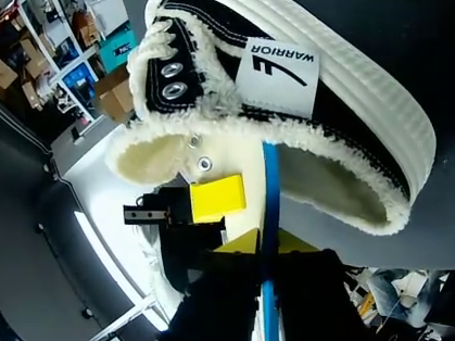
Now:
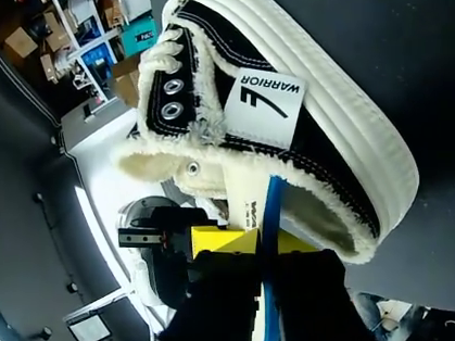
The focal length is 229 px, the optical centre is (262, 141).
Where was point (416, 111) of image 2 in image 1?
[425, 68]
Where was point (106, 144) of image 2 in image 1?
[100, 162]
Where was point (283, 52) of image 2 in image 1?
[285, 27]
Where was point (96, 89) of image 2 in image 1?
[81, 110]
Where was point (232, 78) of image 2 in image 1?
[237, 57]
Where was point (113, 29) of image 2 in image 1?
[90, 47]
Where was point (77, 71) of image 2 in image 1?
[60, 94]
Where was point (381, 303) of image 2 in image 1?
[396, 282]
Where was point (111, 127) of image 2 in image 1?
[101, 146]
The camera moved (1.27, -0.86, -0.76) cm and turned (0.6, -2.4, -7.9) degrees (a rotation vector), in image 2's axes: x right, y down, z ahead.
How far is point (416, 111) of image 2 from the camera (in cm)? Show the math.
Match in image 1: (425, 68)
Lens distortion: too large to triangulate
Depth: about 8.9 cm
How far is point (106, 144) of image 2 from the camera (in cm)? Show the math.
Match in image 1: (100, 162)
Lens distortion: too large to triangulate
Depth: about 308.1 cm
